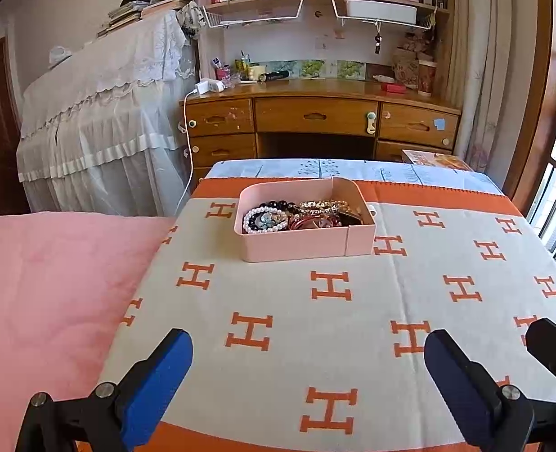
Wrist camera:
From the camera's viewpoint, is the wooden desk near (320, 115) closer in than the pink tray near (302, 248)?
no
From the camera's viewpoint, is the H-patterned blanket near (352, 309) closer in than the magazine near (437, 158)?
yes
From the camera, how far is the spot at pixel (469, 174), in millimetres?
~538 millimetres
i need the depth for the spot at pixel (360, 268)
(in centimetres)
~33.5 centimetres
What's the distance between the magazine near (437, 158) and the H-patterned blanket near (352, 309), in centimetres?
~81.2 centimetres
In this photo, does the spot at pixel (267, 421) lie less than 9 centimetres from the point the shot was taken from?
no
